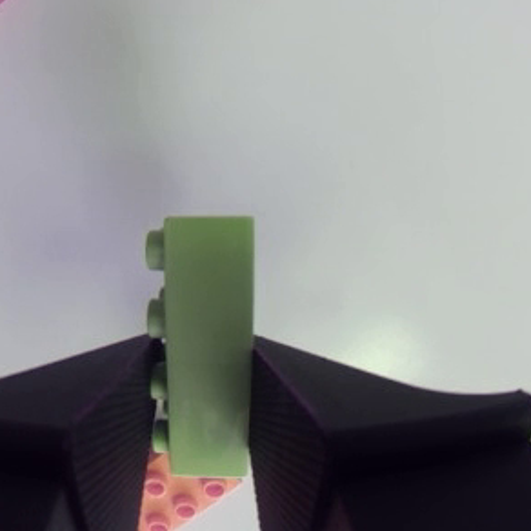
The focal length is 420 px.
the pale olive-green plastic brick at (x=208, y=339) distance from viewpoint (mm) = 101
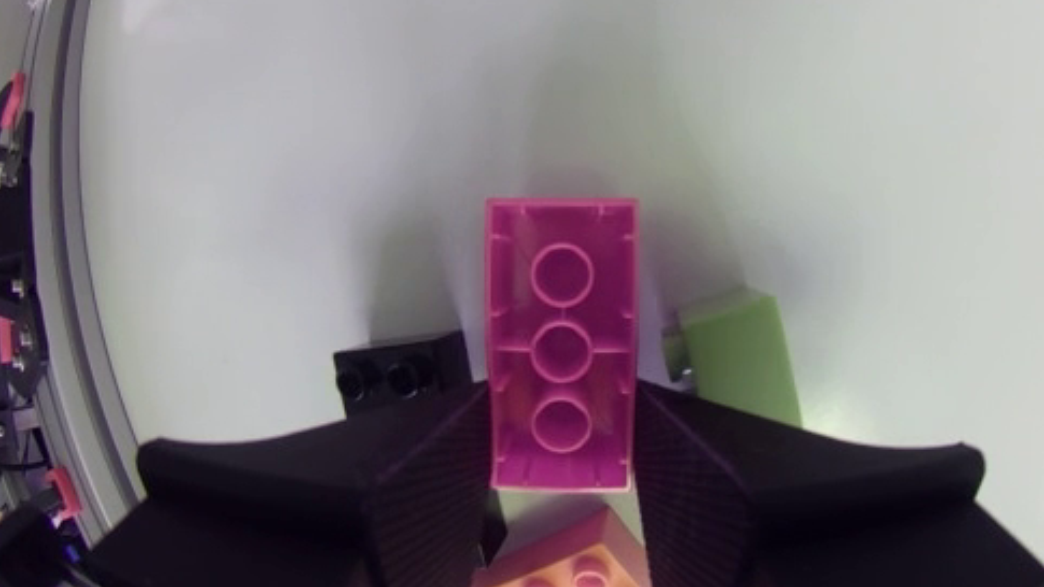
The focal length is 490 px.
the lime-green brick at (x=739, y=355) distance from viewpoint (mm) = 96
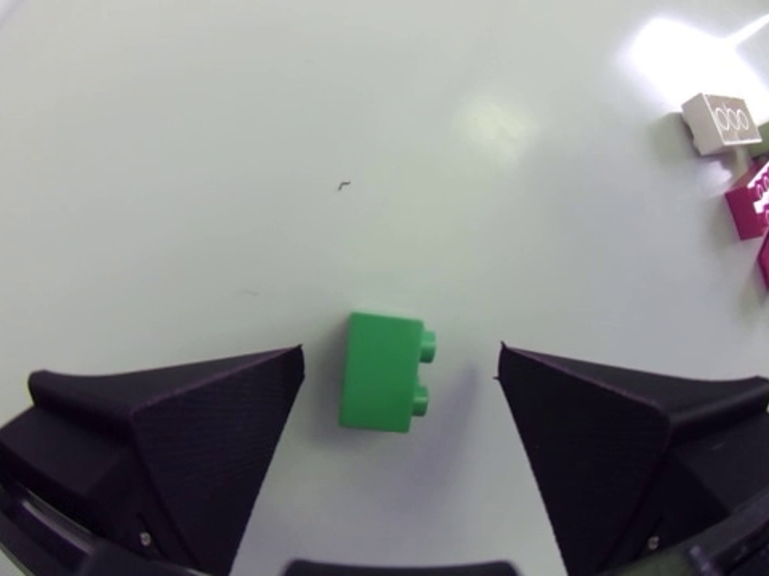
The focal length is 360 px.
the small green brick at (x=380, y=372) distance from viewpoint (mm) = 91
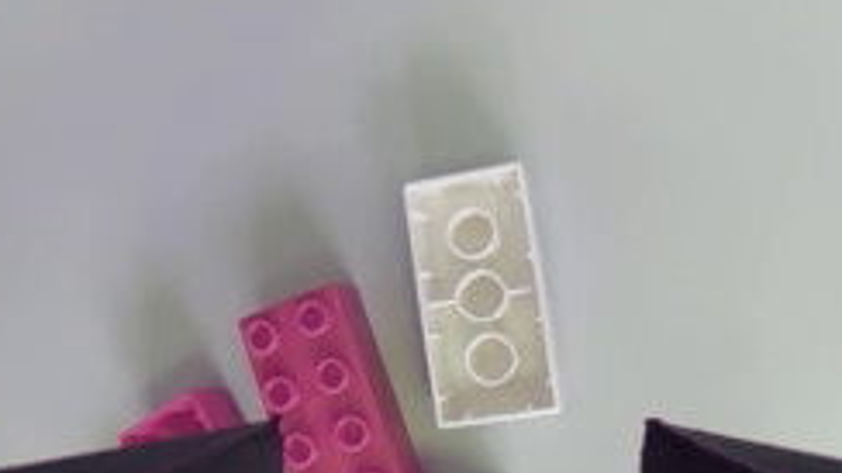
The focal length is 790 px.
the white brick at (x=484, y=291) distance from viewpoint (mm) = 198
